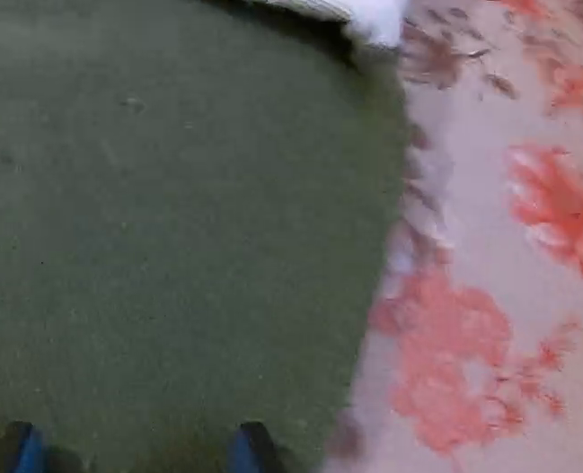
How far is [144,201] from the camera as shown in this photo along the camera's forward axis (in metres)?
0.147

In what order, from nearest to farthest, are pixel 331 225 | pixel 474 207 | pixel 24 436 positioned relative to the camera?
pixel 24 436 → pixel 331 225 → pixel 474 207

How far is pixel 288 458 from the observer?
0.122 m

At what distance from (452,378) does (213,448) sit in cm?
7.6

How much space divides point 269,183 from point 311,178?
14 mm

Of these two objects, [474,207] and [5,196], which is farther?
[474,207]

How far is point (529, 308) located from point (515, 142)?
0.280 feet

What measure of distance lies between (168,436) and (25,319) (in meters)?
0.044

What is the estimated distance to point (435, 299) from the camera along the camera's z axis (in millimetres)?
169

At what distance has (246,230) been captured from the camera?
0.501 ft

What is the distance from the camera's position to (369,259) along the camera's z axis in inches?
6.38

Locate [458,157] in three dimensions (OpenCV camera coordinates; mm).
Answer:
(68, -32, 212)

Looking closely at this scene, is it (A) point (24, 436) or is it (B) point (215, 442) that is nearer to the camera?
(A) point (24, 436)

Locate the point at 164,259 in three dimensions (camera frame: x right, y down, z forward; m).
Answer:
(-0.032, 0.006, 0.139)

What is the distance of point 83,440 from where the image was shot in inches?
4.23

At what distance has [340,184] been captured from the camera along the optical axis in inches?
6.87

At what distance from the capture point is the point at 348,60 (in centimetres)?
21.3

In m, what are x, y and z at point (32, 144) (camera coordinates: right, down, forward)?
(-0.074, -0.028, 0.146)

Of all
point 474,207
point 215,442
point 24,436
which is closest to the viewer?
point 24,436

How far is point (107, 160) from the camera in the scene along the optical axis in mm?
151

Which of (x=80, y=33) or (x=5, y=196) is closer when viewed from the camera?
(x=5, y=196)

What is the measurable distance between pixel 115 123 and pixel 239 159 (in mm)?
39

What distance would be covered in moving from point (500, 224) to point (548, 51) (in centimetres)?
18.0
